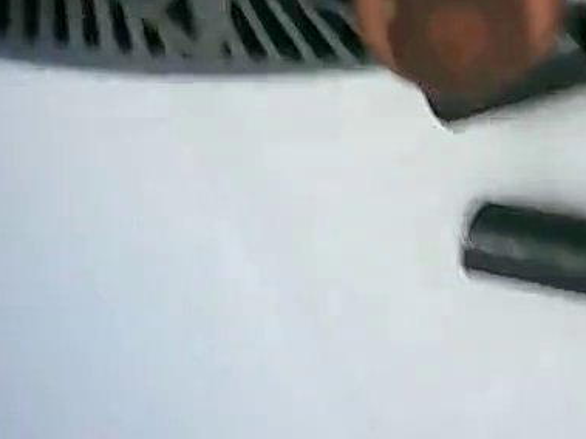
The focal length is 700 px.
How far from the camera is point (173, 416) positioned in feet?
0.865

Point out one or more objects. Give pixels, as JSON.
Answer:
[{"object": "copper bolt", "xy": [456, 5]}, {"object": "black sleeve", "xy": [529, 70]}]

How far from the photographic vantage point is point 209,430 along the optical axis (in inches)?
10.47

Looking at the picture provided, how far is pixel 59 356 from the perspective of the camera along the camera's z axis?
258 mm

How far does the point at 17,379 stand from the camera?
25.3 centimetres

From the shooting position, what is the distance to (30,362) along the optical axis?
0.255 meters

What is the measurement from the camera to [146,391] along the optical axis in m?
0.263

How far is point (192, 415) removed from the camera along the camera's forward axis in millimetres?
266
